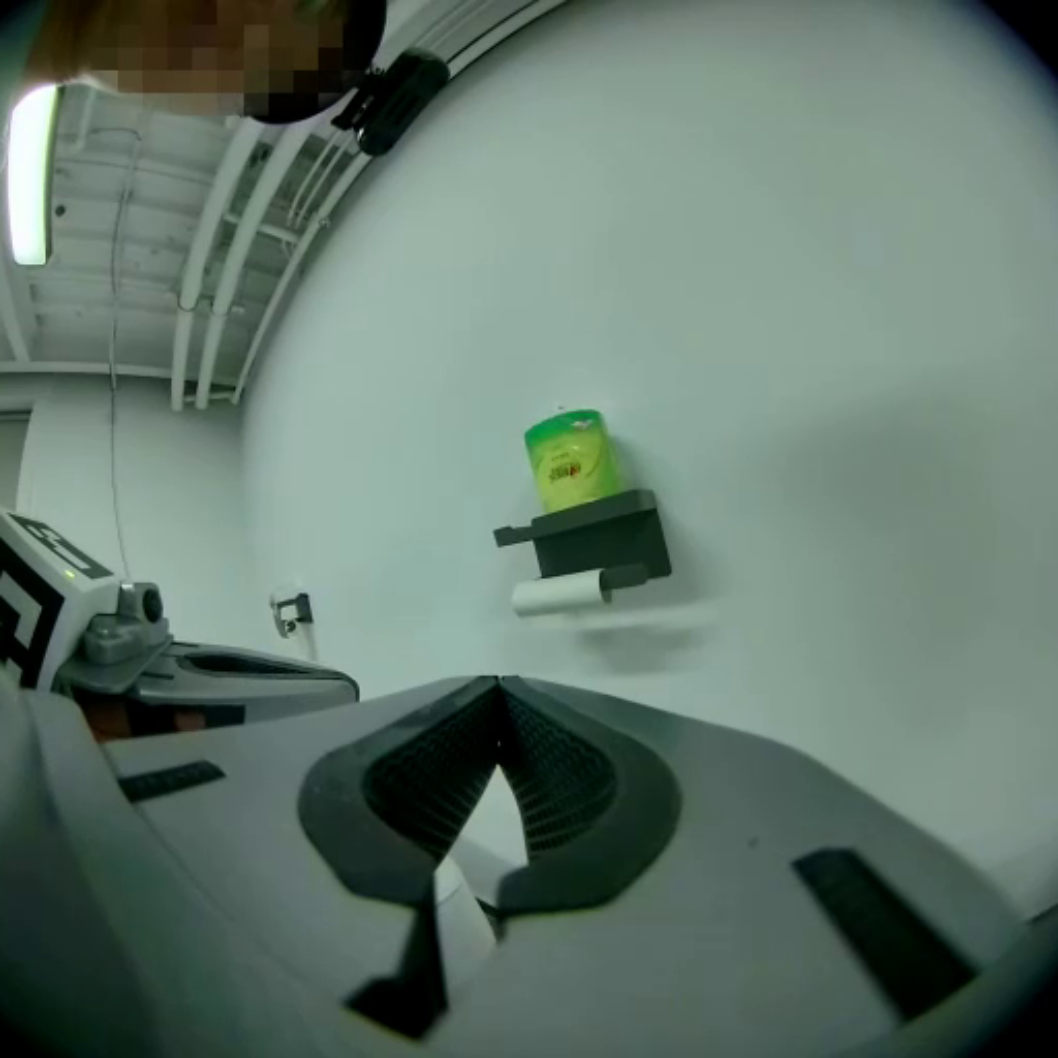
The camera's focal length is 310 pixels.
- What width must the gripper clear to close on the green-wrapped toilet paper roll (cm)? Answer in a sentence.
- I'd say 8.0 centimetres.
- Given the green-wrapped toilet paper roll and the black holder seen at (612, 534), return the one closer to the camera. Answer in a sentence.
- It's the green-wrapped toilet paper roll.
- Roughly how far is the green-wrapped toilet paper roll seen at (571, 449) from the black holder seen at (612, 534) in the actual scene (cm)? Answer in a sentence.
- The distance is about 12.6 centimetres.
